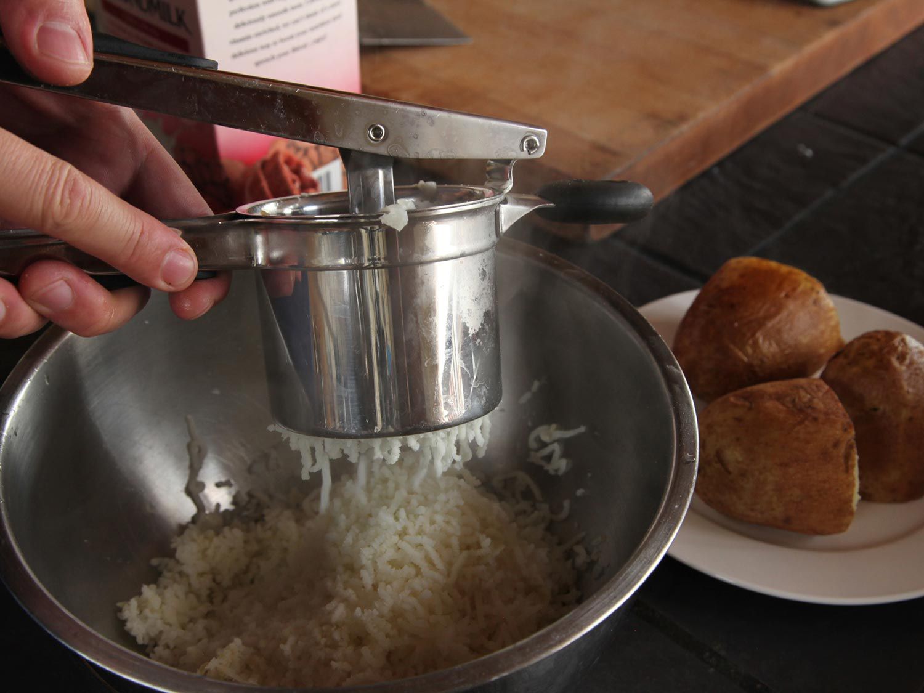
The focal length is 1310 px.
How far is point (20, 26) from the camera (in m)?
0.377
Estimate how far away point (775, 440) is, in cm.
49.0
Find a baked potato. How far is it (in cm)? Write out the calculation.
Pixel: (755, 327)
Opposite edges: (676, 355), (833, 303)
Size in the image = √((833 − 676)² + (355 − 303)²) = 165 px
Real size ≈ 7.0 cm
Distance = focal length × real size ÷ size in the image = 1310 × 7.0 ÷ 165 = 55.6 cm
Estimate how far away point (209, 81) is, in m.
0.391
